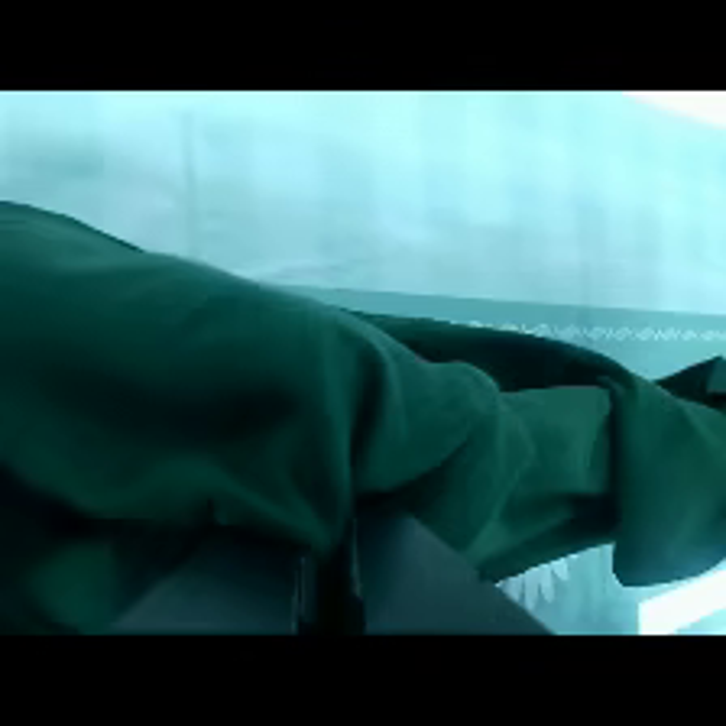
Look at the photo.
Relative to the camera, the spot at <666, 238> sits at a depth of 61.6 centimetres.
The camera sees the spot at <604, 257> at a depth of 55.8 centimetres.
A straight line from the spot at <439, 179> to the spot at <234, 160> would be 14.0 centimetres long.
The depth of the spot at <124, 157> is 33.3 centimetres.
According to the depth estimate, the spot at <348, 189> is 41.2 centimetres from the camera.
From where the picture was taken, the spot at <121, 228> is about 32.8 centimetres away.
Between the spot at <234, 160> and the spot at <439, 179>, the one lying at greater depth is the spot at <439, 179>.
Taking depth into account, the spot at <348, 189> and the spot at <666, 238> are 32.6 centimetres apart.
